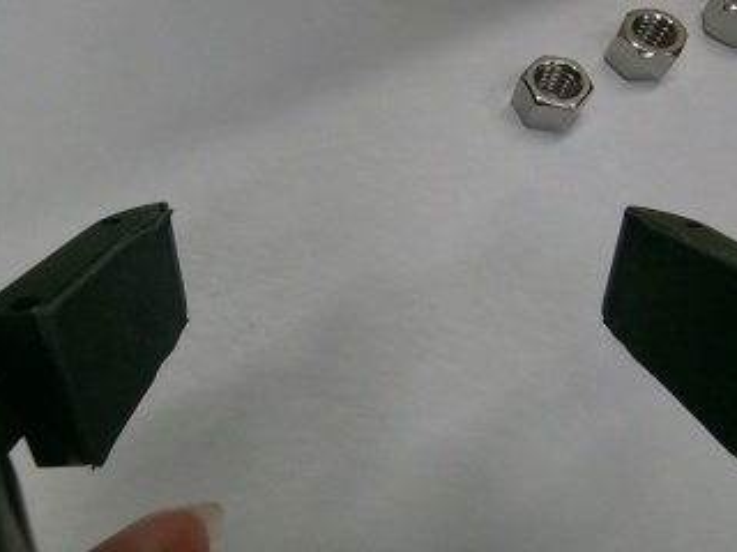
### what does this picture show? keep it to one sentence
an open black gripper over a whitish surface, with some silver hex nuts near the top right corner and a fingertip at the bottom.

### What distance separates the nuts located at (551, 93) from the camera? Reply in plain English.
About 16.3 cm from the camera.

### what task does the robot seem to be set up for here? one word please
grasping

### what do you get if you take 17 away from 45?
it's 28

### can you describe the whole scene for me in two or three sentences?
two dark gripper fingers reach in from the left and right over a plain pale surface. a few shiny metal hex nuts sit in the top right, with one cut off by the edge of the photo. a fingertip pokes in at the bottom left.

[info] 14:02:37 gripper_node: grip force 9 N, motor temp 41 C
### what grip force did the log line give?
9 N

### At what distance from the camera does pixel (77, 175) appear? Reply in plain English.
The depth is 15.8 cm.

